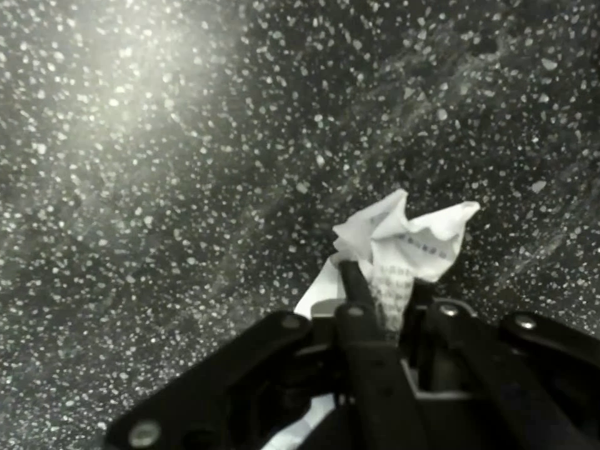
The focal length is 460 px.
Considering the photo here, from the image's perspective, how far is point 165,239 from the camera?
17.3 centimetres

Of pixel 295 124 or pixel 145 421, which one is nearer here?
pixel 145 421

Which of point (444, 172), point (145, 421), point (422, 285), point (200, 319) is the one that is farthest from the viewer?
point (200, 319)

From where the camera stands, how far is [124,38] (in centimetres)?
14.2

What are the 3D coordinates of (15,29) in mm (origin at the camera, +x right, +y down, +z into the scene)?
(-88, -60, 140)

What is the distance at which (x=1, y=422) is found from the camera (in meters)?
0.211

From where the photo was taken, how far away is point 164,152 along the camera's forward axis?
15.8 cm

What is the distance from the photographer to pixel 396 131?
6.21 inches

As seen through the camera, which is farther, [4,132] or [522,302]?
[522,302]

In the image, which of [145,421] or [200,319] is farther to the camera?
[200,319]

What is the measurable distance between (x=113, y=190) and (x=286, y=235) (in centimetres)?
6.5

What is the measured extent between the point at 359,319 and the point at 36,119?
0.124m

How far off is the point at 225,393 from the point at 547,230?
141 mm

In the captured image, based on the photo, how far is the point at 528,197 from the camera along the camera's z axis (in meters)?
0.169

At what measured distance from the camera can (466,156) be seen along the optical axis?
0.162 m

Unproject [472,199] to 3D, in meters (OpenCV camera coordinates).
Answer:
(0.063, -0.009, 0.169)

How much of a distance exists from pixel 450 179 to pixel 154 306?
0.125 m

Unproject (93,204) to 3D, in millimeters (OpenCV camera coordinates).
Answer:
(-75, -7, 166)

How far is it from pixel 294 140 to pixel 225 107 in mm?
26

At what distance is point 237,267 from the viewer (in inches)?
7.03

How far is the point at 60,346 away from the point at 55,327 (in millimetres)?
10

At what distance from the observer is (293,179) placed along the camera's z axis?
0.537 ft

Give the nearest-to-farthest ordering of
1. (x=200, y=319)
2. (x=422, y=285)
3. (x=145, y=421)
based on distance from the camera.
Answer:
(x=145, y=421) < (x=422, y=285) < (x=200, y=319)
